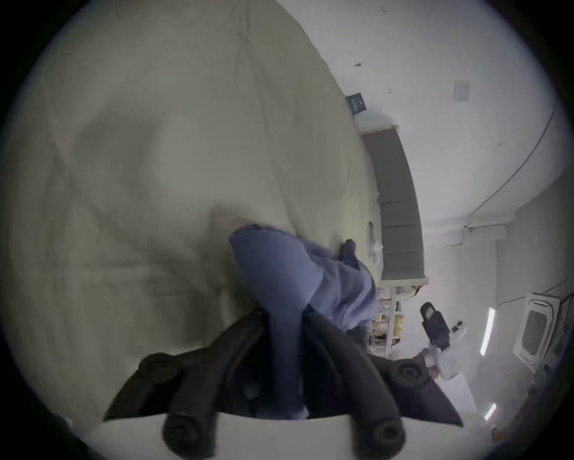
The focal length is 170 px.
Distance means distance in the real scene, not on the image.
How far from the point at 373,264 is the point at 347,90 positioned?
110.0cm

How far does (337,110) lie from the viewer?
17.58 inches

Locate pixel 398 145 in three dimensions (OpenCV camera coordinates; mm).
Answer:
(806, -621, 967)

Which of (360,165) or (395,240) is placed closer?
(360,165)

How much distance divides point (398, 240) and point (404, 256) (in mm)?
103

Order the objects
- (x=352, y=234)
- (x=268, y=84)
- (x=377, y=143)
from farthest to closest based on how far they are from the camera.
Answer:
(x=377, y=143) → (x=352, y=234) → (x=268, y=84)

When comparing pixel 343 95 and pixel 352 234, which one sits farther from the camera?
pixel 343 95

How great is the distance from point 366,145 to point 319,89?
0.98m

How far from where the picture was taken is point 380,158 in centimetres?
101.8

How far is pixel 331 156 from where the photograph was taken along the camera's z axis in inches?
11.71

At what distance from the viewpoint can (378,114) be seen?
98.6 centimetres

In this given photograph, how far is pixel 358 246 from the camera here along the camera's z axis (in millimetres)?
459

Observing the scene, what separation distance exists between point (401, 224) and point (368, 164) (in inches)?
16.36

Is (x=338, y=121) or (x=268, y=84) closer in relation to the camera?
(x=268, y=84)

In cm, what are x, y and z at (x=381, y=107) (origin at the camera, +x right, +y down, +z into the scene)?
(69.9, -91.7, 90.9)

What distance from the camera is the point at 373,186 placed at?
890 millimetres

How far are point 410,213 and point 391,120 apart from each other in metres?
0.81

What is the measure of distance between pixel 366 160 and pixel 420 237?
0.56 metres

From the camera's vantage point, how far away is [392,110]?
0.91 metres

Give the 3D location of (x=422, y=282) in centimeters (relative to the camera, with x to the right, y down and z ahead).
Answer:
(80.6, 31.0, 77.3)

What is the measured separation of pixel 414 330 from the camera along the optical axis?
2729 mm

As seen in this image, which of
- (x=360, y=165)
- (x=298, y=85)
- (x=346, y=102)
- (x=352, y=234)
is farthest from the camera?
(x=346, y=102)

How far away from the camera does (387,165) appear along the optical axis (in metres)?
0.99
